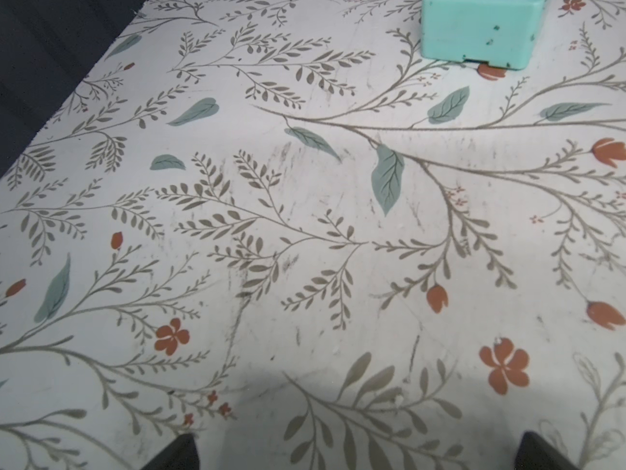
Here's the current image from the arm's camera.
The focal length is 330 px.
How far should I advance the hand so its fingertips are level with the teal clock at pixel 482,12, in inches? approx. 5.2 in
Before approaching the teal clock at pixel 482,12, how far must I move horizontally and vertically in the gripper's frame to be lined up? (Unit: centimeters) 6.3 cm right, 11.9 cm up
